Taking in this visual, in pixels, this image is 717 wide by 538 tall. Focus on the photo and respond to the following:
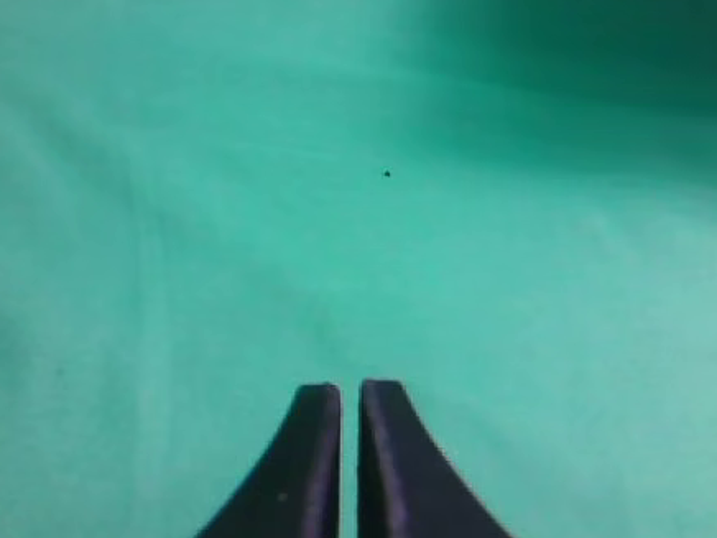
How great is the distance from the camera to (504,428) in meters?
0.28

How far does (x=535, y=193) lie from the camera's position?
373mm

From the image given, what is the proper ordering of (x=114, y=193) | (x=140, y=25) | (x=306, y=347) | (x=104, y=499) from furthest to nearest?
(x=140, y=25)
(x=114, y=193)
(x=306, y=347)
(x=104, y=499)

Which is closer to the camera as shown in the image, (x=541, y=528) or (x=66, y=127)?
(x=541, y=528)

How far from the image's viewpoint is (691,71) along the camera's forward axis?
1.535 feet

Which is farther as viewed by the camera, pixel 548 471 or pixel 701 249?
pixel 701 249

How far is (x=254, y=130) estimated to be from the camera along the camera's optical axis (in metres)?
0.39

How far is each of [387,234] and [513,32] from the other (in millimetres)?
216

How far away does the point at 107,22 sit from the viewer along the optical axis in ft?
1.52

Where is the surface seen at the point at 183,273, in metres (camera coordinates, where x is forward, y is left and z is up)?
(0.316, 0.069, -0.002)

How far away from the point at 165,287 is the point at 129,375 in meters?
0.04

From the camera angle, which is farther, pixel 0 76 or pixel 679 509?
pixel 0 76

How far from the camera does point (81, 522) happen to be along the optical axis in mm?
240

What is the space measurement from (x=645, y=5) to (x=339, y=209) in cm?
30.6

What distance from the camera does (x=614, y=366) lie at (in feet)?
0.98

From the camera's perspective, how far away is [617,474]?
0.27m

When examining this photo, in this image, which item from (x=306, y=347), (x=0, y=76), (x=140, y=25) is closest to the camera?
(x=306, y=347)

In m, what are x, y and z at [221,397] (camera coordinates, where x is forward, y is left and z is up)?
(0.275, 0.047, -0.043)

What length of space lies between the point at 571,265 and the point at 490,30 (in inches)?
8.38

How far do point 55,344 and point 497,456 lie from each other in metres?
0.16

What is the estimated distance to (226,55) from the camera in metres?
0.45

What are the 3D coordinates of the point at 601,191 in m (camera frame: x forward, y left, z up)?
(0.376, -0.112, 0.036)

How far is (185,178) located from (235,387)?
121 millimetres
